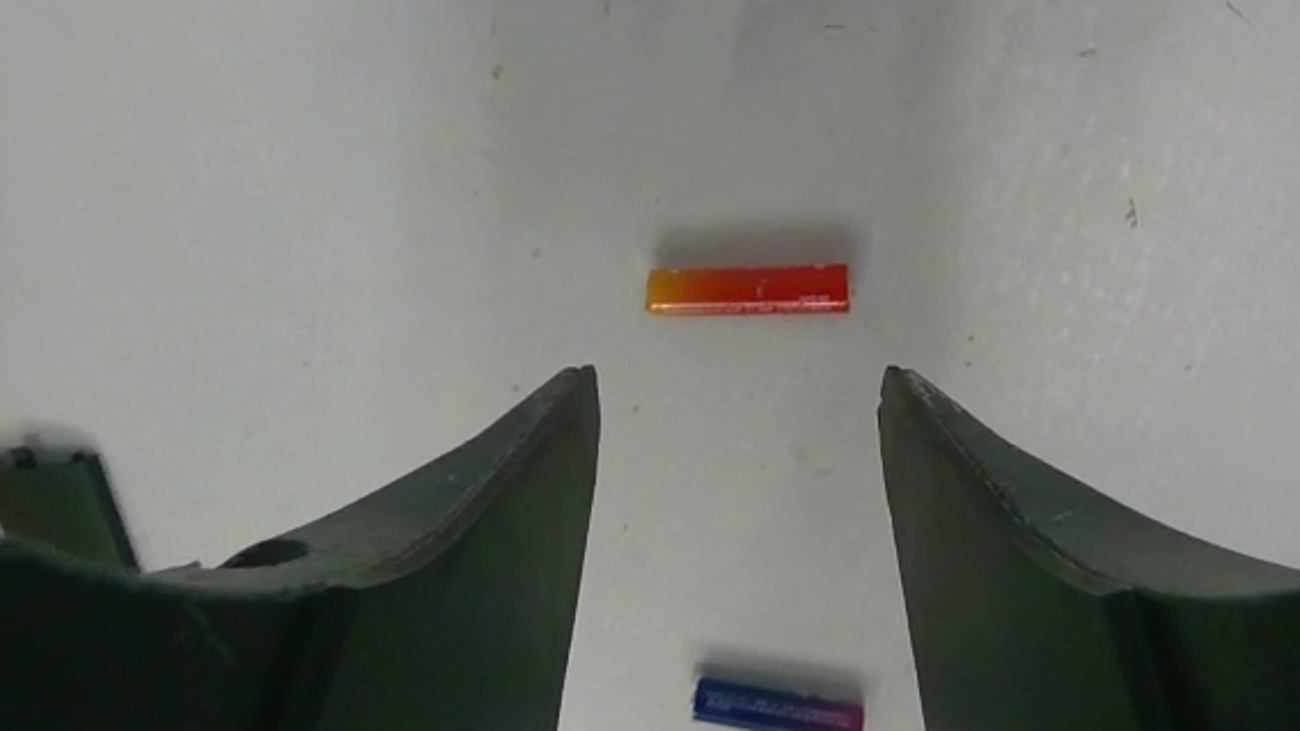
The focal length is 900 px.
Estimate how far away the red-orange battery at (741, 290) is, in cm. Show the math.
Physical size ≈ 4.3 cm
Edge pixels: (647, 292), (849, 288)
Size in the image = √((849 − 647)² + (292 − 288)²) = 202 px
Distance from the camera = focal length × physical size / size in the image = 900 × 4.3 / 202 = 19.2 cm
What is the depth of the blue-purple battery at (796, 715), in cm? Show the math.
Physical size ≈ 4.2 cm
Edge pixels: (696, 697), (863, 728)
Size in the image = √((863 − 696)² + (728 − 697)²) = 170 px
Distance from the camera = focal length × physical size / size in the image = 900 × 4.2 / 170 = 22.2 cm
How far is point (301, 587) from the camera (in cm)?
6.1
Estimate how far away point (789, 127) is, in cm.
18.4
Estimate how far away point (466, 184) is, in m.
0.200
